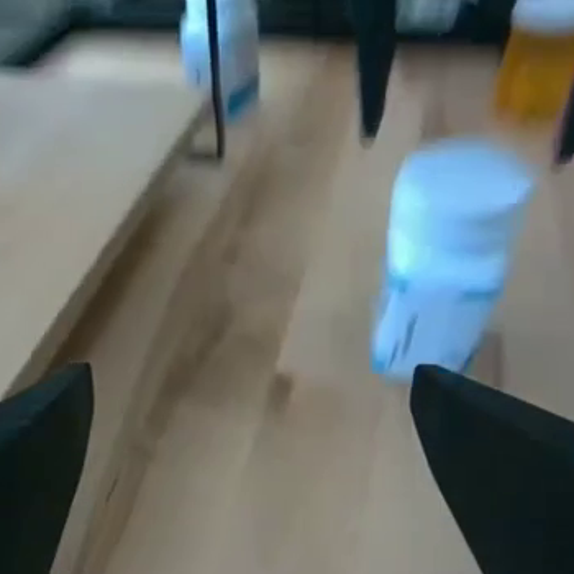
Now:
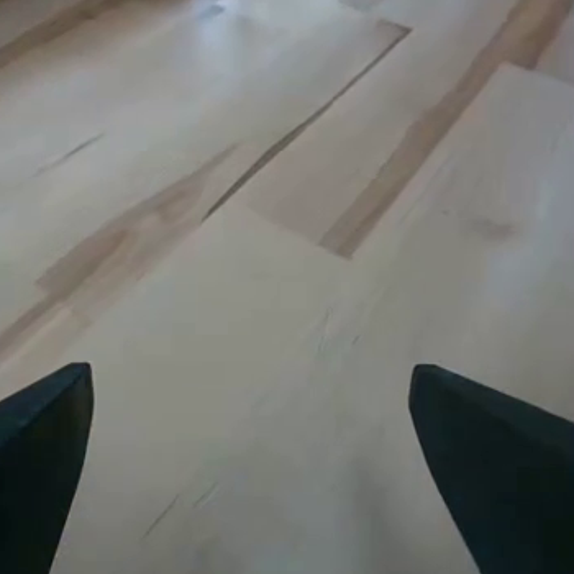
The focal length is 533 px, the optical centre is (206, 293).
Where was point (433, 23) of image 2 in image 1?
[514, 314]
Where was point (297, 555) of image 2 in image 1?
out of view
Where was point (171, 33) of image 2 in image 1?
[257, 456]
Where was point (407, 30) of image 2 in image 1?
[495, 337]
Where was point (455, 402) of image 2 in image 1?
on the gripper
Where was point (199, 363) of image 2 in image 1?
out of view
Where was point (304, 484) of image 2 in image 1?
out of view
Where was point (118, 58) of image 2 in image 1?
[222, 536]
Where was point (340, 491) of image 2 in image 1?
out of view
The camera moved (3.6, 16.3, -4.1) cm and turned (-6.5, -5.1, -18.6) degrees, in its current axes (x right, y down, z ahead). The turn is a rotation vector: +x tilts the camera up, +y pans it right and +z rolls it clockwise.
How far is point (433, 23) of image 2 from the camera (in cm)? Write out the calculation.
In image 1: (514, 314)
Lens distortion: small
With the camera's turn undone = (514, 314) rotated by (6.5, 5.1, 18.6) degrees = (562, 364)
Disparity in y = 364 - 23 = 341 px
Pixels from centre = 364 - 293 = 71 px
Depth = (focal length * move down - pixels from centre * move ahead) / disparity = (533 * 16.3 - 71 * (-4.1)) / 341 = (8687.9 - (-291.1)) / 341 = 8979 / 341 = 26.3 cm
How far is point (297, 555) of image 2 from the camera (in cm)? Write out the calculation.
In image 1: out of view, so can't triangulate
Depth by eye: about 11.2 cm
